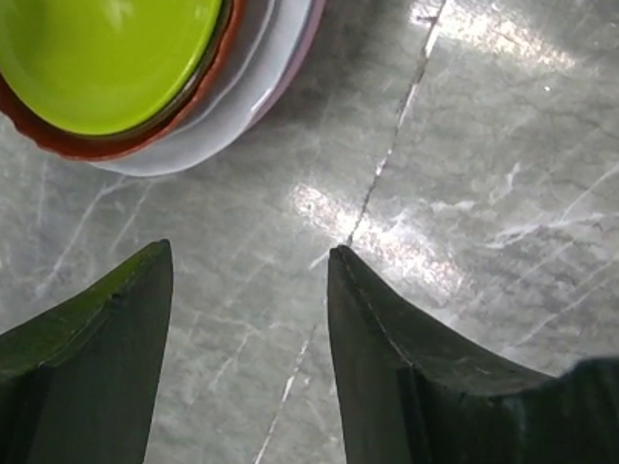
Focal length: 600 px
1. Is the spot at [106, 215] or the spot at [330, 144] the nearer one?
The spot at [330, 144].
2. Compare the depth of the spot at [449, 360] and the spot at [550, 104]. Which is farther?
The spot at [550, 104].
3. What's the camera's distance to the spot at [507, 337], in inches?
10.4 inches.
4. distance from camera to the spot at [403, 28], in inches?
10.3 inches.
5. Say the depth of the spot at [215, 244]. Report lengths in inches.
13.1 inches.
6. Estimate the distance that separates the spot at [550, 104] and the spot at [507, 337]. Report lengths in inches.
3.9 inches.
